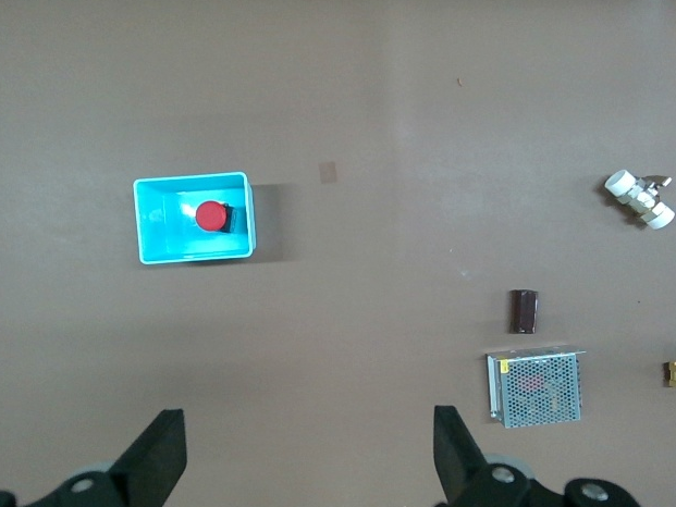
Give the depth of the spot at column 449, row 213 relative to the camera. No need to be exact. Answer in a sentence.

I'd say 613 millimetres.

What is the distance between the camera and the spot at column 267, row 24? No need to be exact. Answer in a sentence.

I'd say 599 millimetres.

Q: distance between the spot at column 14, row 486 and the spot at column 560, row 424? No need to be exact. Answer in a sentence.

I get 809 millimetres.

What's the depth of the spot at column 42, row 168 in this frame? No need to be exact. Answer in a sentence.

That's 599 millimetres.

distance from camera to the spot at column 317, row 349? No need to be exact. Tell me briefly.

Somewhere near 614 millimetres.

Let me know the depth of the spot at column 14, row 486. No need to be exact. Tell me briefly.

Maybe 609 millimetres.

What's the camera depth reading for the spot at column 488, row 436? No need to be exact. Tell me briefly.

About 623 millimetres.

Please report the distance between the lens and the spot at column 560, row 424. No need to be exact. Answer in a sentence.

It's about 624 millimetres away.

